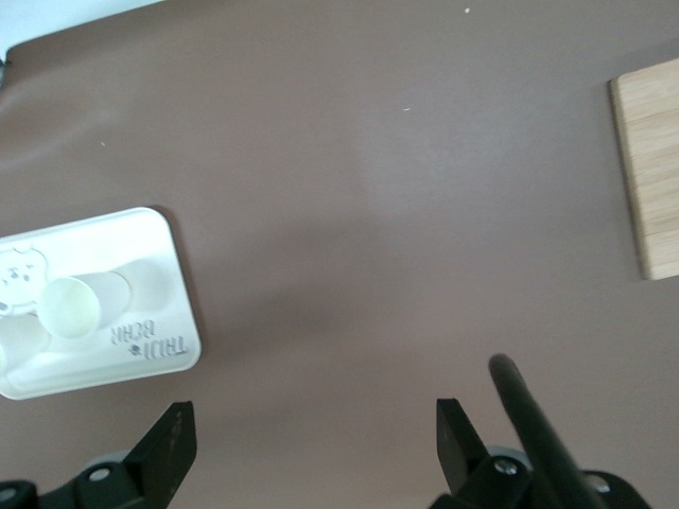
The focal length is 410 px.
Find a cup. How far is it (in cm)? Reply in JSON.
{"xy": [76, 304], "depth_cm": 50.4}
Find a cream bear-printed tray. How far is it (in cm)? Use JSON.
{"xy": [152, 339], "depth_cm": 55.0}
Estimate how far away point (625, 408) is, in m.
0.519
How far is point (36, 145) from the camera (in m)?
0.522
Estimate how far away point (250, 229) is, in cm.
51.9
